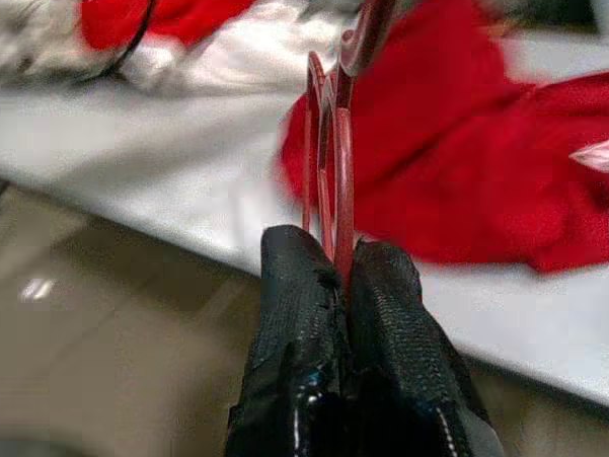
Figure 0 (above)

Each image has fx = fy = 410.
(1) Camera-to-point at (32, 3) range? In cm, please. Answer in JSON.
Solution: {"estimate_cm": 50.7}
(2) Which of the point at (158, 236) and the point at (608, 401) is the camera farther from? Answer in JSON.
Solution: {"estimate": "point at (158, 236)"}
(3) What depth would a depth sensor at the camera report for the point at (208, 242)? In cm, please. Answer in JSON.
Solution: {"estimate_cm": 26.8}
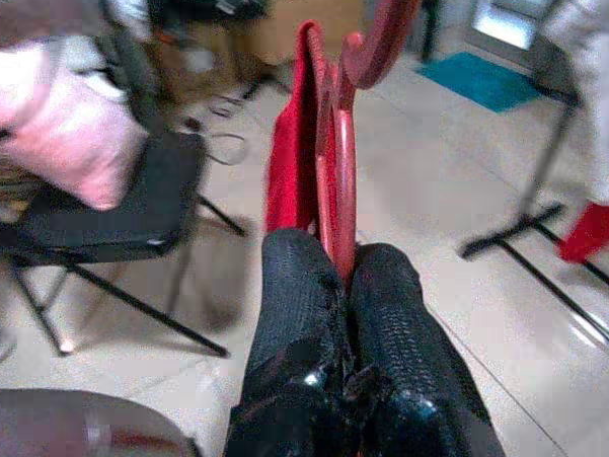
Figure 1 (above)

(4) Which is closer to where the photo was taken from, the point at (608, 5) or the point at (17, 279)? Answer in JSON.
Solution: {"estimate": "point at (608, 5)"}
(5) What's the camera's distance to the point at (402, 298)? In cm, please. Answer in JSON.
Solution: {"estimate_cm": 7.1}
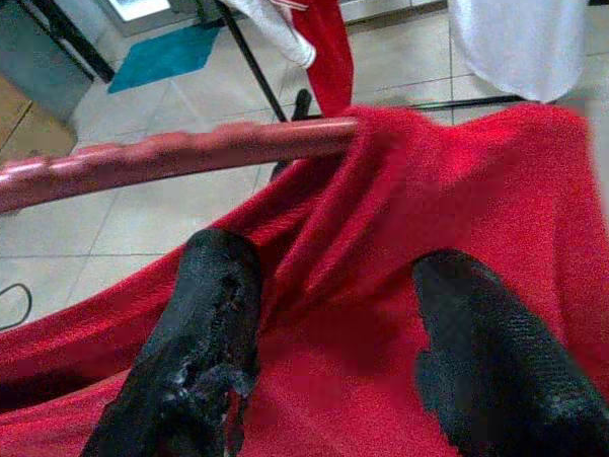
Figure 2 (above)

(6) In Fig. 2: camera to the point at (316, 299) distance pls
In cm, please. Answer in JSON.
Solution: {"estimate_cm": 10.1}
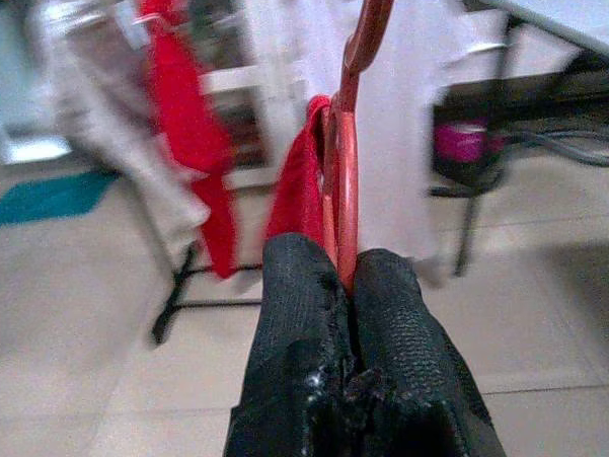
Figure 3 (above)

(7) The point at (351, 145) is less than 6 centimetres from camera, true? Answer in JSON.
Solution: {"estimate": false}
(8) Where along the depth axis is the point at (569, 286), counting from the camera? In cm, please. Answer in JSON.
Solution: {"estimate_cm": 101.3}
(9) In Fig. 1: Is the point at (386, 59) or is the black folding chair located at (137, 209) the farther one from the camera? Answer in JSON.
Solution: {"estimate": "black folding chair located at (137, 209)"}
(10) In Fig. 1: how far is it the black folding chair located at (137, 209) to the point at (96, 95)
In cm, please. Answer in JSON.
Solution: {"estimate_cm": 24.1}
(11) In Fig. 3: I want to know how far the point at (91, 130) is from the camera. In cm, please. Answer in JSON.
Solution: {"estimate_cm": 79.3}
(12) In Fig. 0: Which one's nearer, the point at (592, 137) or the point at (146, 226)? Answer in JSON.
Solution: {"estimate": "point at (146, 226)"}
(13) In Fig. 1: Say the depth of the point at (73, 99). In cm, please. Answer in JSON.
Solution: {"estimate_cm": 75.7}
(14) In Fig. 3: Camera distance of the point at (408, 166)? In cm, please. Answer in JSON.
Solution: {"estimate_cm": 79.4}
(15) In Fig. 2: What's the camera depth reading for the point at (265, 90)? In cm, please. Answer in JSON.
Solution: {"estimate_cm": 96.1}
